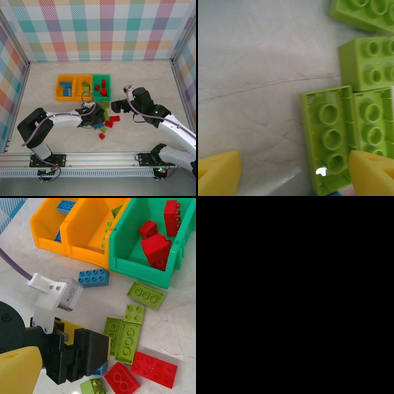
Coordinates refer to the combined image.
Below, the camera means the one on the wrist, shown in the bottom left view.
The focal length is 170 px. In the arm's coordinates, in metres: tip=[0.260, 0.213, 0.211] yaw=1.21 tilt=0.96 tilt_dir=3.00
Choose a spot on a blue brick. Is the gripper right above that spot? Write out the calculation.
Blue brick: pixel (93, 277)
Spot straight below the gripper: (164, 367)
Offset right in the picture ≈ -0.123 m
Offset up in the picture ≈ 0.171 m
Picture right, in the arm's axes = (cos(yaw), sin(yaw)) = (cos(1.21), sin(1.21)) = (0.353, 0.936)
Picture up, in the arm's axes = (-sin(yaw), cos(yaw)) = (-0.936, 0.353)
Move = offset right · picture right + offset up · picture up = -0.123 · (0.353, 0.936) + 0.171 · (-0.936, 0.353) = (-0.203, -0.055) m
Target = tip + move = (0.260, 0.213) + (-0.203, -0.055) = (0.057, 0.158) m
Length of the move = √((-0.203)² + (-0.055)²) = 0.210 m
Lined up (within 0.02 m)? 0.210 ≥ 0.02, so no
